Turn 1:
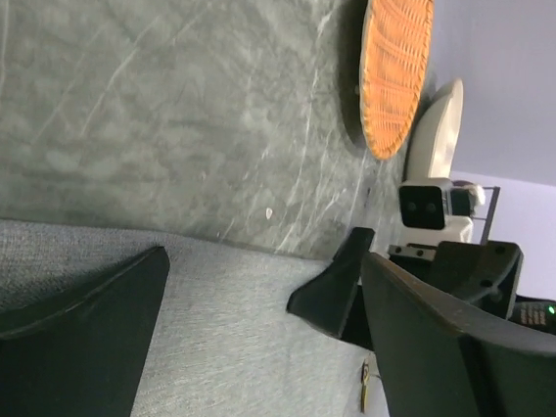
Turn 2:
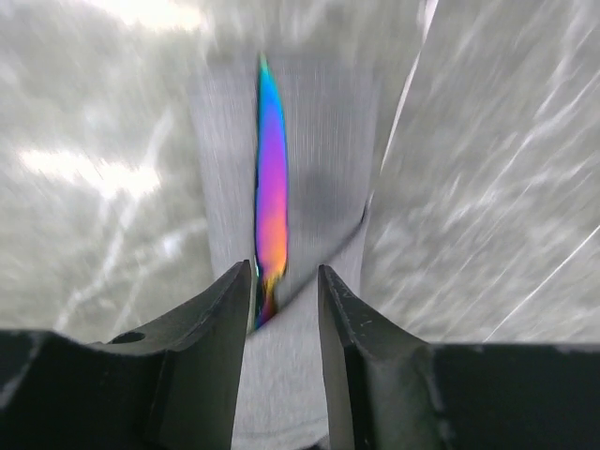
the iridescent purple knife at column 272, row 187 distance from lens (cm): 20.3
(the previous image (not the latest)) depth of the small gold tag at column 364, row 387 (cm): 58.2
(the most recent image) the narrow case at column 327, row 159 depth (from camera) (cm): 20.4
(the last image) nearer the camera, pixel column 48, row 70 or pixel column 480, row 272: pixel column 48, row 70
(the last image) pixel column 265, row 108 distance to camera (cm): 18.9
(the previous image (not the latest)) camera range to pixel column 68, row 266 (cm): 12.0
